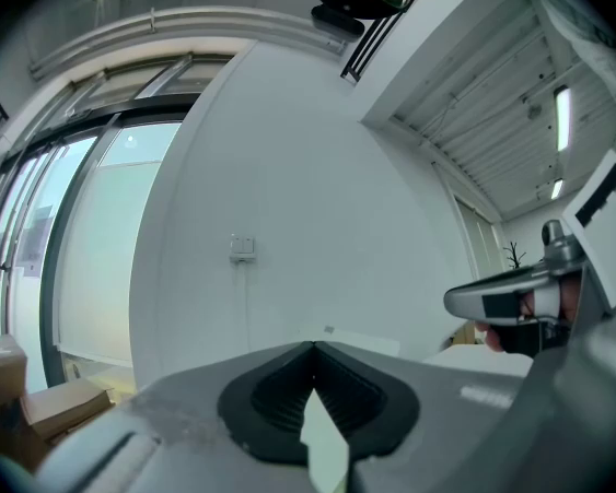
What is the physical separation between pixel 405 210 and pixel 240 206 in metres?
0.924

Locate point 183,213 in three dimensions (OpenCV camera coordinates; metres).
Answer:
(-0.437, -0.121, 0.499)

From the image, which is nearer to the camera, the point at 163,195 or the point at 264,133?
the point at 163,195

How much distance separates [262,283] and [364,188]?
71.6 cm

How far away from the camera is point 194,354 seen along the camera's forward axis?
0.377m

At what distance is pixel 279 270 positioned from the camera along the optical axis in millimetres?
559

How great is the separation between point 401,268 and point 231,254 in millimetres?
766

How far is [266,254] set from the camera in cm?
56.2

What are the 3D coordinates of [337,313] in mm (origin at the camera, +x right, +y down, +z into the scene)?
(110, 247, 578)

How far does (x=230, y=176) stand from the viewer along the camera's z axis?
60.7cm

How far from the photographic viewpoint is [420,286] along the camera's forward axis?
2.571 feet

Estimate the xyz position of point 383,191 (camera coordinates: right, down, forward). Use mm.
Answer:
(443, -327, 908)

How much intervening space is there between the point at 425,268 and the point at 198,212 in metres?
1.143

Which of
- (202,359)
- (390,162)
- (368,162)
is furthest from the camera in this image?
(390,162)

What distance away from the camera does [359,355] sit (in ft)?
0.260

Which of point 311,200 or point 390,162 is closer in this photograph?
point 311,200

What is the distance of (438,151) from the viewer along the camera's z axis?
148.6 centimetres

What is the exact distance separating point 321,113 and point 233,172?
82.7 cm

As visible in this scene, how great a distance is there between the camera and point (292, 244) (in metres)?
0.607

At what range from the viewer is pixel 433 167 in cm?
144.3

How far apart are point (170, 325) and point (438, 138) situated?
2.588 metres

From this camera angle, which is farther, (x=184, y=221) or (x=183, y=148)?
(x=183, y=148)

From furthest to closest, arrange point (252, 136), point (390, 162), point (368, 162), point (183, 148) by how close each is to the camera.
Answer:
1. point (390, 162)
2. point (368, 162)
3. point (252, 136)
4. point (183, 148)
